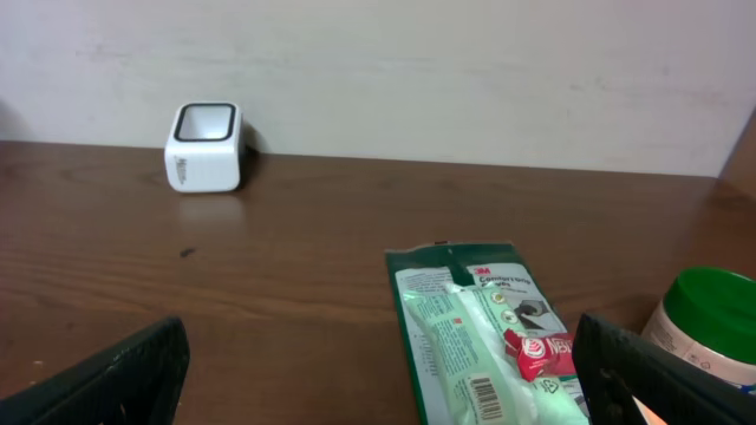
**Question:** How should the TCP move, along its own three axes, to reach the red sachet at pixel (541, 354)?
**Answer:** It's 10.2 centimeters to the right, 10.6 centimeters down and 10.4 centimeters forward in the gripper's frame.

